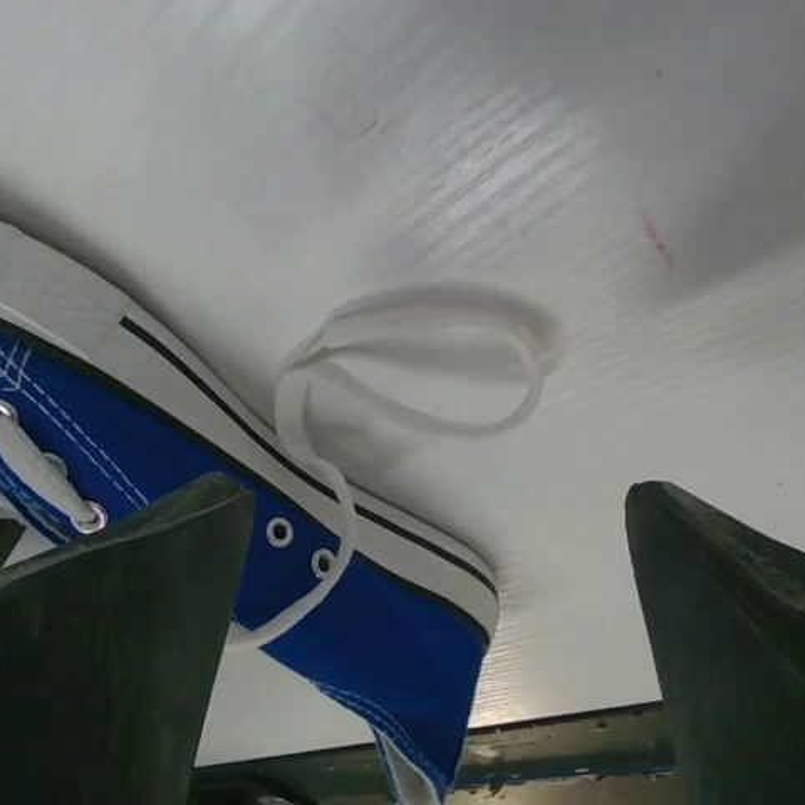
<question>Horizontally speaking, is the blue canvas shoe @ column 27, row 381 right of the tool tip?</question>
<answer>no</answer>
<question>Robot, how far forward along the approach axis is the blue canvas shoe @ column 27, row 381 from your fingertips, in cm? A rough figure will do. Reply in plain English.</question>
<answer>The remaining forward travel before the fingers are even with the blue canvas shoe @ column 27, row 381 is 3 centimetres.</answer>
